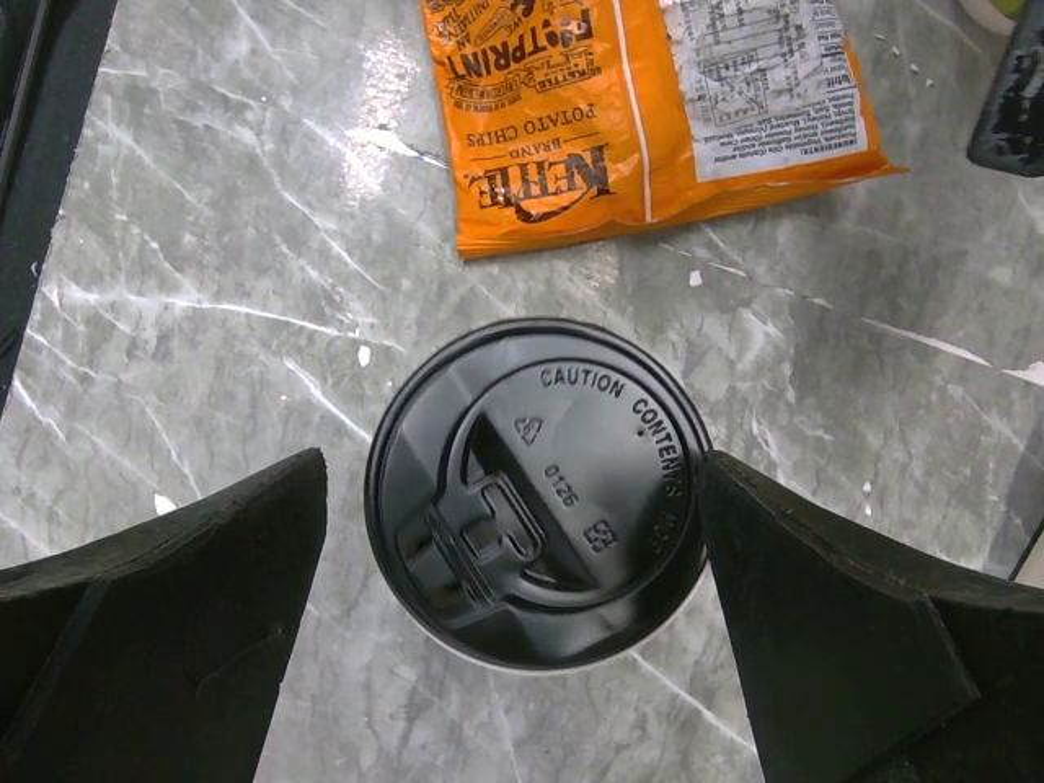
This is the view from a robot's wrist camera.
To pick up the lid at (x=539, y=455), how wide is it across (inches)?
3.0 in
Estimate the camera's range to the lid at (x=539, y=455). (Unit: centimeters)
15.0 cm
